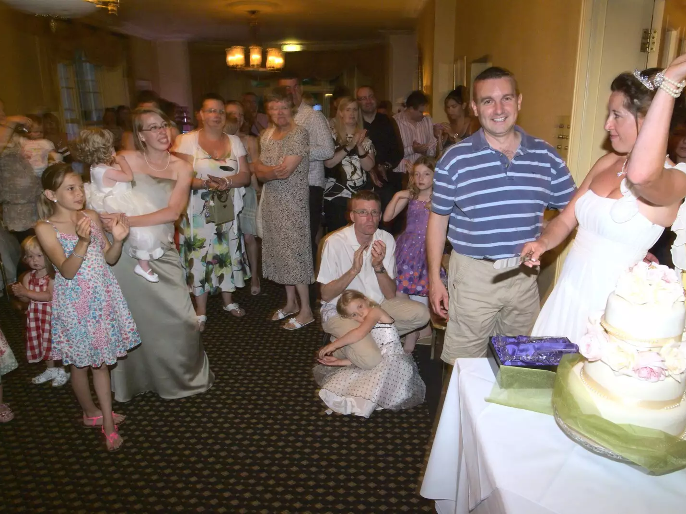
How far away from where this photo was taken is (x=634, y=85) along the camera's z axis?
1533mm

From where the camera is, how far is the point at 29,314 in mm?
2906

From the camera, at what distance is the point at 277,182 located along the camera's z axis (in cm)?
367

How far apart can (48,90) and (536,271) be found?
7097 millimetres

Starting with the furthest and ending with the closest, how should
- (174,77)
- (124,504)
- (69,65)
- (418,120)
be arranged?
1. (174,77)
2. (69,65)
3. (418,120)
4. (124,504)

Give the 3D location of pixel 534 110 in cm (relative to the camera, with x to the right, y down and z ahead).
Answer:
(125, -95, 336)

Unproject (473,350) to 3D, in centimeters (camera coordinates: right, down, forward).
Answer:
(55, 39, 215)

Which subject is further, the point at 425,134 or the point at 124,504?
the point at 425,134

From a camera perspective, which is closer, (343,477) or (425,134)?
(343,477)

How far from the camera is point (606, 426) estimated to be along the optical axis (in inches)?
41.6

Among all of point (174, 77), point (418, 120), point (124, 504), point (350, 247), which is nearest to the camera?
point (124, 504)

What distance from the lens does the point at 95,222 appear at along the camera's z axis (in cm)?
235

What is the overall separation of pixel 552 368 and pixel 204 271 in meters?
2.88

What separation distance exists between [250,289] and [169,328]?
1960 mm

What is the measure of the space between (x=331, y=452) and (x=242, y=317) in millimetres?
1852

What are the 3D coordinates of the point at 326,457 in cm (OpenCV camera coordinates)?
(-7, 92, 238)

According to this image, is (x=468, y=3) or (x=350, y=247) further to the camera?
(x=468, y=3)

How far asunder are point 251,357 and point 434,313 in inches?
49.7

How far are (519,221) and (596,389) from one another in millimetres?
998

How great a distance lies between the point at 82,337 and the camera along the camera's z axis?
233 cm

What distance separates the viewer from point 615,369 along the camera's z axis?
1033 millimetres

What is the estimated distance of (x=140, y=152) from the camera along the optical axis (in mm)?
2695

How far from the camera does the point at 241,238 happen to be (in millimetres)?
4078
